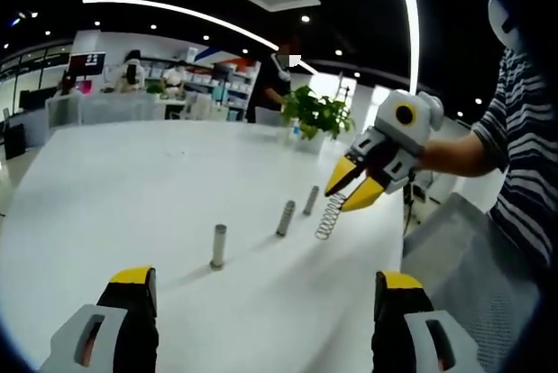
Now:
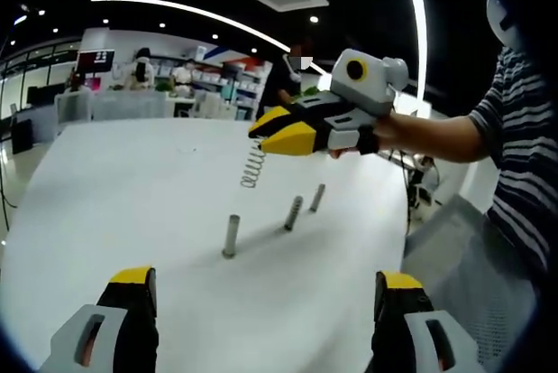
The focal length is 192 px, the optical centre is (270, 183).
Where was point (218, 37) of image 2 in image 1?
[209, 38]
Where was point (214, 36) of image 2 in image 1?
[206, 37]
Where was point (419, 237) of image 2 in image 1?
[417, 237]
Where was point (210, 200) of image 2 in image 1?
[199, 206]
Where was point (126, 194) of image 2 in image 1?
[114, 202]
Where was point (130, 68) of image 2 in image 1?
[121, 70]
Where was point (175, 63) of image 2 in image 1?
[166, 65]
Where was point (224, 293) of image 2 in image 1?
[214, 306]
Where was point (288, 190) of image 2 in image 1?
[280, 194]
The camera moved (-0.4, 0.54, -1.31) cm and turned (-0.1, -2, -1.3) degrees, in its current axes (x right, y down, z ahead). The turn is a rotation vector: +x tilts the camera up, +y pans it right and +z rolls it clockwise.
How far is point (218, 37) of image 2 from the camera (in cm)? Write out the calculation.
Match in image 1: (209, 38)
Lens distortion: too large to triangulate
Depth by eye ≈ 380.4 cm
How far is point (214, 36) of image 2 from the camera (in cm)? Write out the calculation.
Match in image 1: (206, 37)
Lens distortion: too large to triangulate
Depth by eye ≈ 373.8 cm
